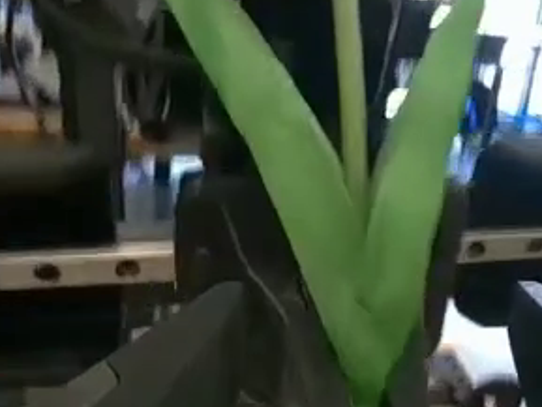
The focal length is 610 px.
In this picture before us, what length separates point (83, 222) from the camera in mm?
171

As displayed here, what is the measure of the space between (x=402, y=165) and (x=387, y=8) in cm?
5.9

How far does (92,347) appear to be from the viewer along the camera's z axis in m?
0.184

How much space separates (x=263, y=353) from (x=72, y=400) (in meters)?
0.080

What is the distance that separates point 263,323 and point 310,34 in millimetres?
79

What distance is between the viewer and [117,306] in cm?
18.6

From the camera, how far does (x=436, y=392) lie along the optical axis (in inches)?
24.52

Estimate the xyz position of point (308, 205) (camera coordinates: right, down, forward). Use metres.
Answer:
(0.008, 0.000, 0.130)

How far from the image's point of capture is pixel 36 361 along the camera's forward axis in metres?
0.176

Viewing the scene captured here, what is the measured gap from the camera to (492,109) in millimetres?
4405

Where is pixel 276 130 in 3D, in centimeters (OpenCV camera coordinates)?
(0.2, -1.6, 13.4)

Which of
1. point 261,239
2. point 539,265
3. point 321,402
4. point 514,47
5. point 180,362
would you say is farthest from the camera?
point 514,47

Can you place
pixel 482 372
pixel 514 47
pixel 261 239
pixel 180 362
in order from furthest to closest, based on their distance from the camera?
pixel 514 47 → pixel 482 372 → pixel 261 239 → pixel 180 362

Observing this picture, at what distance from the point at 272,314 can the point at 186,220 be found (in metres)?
0.035

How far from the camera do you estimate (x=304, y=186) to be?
5.15 inches

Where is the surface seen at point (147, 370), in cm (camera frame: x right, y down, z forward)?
(-1.4, 2.0, 7.3)

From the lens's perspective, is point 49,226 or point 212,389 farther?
point 49,226

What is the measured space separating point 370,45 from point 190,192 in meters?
0.064

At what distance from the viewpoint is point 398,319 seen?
0.399 feet

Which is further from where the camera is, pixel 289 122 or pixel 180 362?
pixel 289 122

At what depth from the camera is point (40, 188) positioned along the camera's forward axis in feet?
0.522

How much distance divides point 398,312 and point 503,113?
15.502 ft
